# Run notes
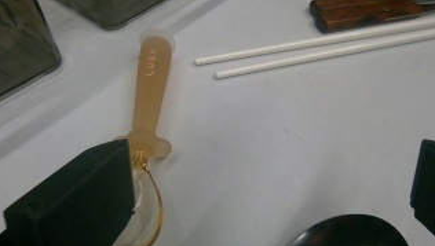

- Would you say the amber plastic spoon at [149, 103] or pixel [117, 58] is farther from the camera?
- Pixel [117, 58].
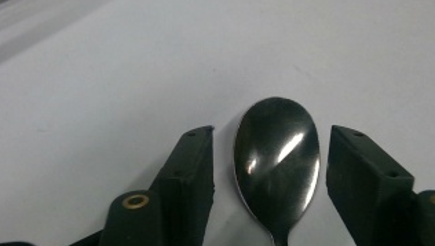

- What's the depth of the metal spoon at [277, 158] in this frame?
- Approx. 100 mm.
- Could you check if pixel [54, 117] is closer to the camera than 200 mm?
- Yep.
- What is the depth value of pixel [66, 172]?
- Approx. 119 mm.
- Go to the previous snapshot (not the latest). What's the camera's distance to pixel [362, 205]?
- Approx. 138 mm.
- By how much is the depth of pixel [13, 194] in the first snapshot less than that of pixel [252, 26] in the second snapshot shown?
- 25 mm.
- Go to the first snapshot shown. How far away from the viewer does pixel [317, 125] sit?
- Approx. 166 mm.
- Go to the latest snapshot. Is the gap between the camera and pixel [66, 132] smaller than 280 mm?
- Yep.
